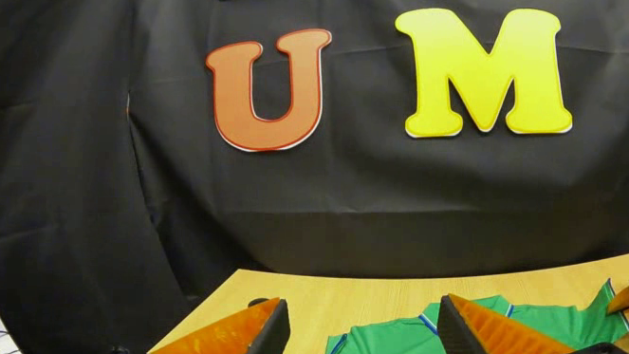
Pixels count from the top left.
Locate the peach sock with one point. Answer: I'd need a view that shows the peach sock, and this one doesn't.
Would you say the wooden table at column 352, row 298 lies more than 0.3 m from where the camera is? True or false? Answer: true
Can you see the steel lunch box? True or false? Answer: false
What's the range from the camera to the surface at column 582, row 108? Answer: 0.394 m
